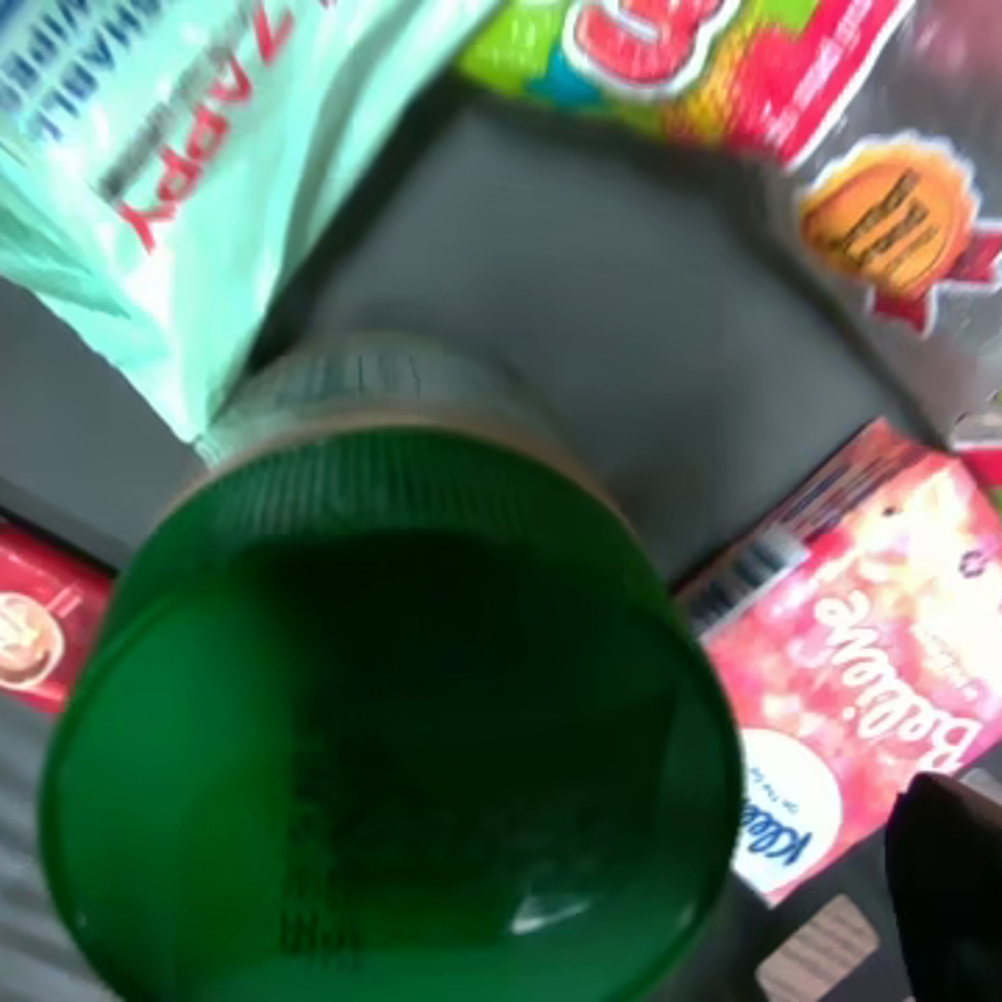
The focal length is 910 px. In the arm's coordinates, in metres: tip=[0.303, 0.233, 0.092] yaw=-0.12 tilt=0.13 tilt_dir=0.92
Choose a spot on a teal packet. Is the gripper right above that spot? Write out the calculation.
Teal packet: pixel (137, 137)
Spot straight below the gripper: (436, 823)
Gap right in the picture ~ -0.034 m
Gap up in the picture ~ 0.068 m
Picture right, in the arm's axes = (cos(yaw), sin(yaw)) = (cos(-0.12), sin(-0.12)) = (0.993, -0.120)
Picture up, in the arm's axes = (-sin(yaw), cos(yaw)) = (0.120, 0.993)
Move = gap right * picture right + gap up * picture up = -0.034 * (0.993, -0.120) + 0.068 * (0.120, 0.993) = (-0.026, 0.072) m
Target = tip + move = (0.303, 0.233) + (-0.026, 0.072) = (0.277, 0.305) m
Length of the move = sqrt((-0.026)**2 + 0.072**2) = 0.077 m
Lined up (within 0.02 m)? 0.077 >= 0.02, so no
